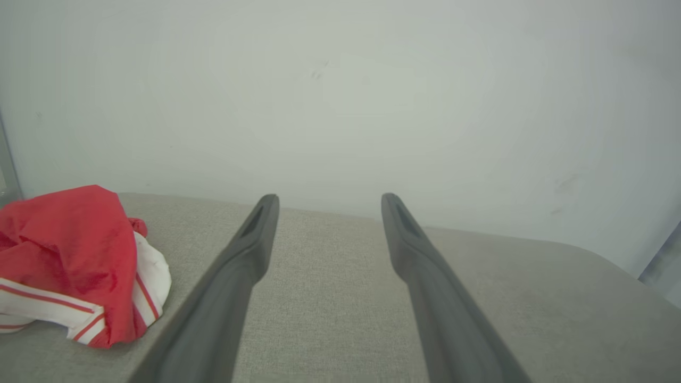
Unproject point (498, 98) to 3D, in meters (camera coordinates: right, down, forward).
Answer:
(0.376, -0.201, 0.614)

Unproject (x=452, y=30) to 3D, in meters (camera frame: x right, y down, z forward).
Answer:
(0.242, -0.328, 0.555)

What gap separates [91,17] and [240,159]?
1.314 ft

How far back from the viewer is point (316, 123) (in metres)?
0.60

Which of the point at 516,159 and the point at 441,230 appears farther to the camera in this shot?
the point at 516,159

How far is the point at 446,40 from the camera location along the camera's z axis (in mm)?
561

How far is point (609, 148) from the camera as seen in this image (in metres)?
0.68

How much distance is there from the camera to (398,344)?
0.26 metres

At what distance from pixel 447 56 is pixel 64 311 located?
71.2cm

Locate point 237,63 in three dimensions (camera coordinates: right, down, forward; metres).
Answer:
(-0.215, -0.253, 0.546)

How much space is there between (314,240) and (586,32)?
767 millimetres

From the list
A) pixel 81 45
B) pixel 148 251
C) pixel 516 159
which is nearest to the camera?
pixel 148 251

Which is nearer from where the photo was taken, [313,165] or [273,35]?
[273,35]

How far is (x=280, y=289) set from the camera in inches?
11.87

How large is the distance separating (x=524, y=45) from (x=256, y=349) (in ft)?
2.48

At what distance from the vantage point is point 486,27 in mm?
557

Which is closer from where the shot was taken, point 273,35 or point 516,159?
point 273,35

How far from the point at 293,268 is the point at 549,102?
71.1cm

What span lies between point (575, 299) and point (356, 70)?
561 mm

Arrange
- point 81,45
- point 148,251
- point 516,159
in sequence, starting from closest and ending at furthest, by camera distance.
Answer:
point 148,251
point 81,45
point 516,159

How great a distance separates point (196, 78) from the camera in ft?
1.81

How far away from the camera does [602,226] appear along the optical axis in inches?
30.61

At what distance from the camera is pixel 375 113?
0.60 meters
